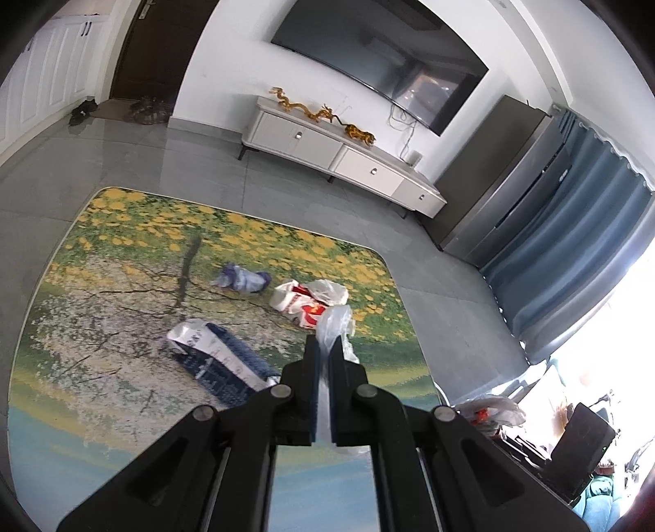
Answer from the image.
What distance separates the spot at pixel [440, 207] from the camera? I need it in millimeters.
2165 mm
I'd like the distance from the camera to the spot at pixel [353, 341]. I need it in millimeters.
357 mm
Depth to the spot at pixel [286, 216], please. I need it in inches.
52.3 in
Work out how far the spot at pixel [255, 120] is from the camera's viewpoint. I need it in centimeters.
130.2 cm
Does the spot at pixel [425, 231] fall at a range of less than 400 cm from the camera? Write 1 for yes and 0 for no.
1
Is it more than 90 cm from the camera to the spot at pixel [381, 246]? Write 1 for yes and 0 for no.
1
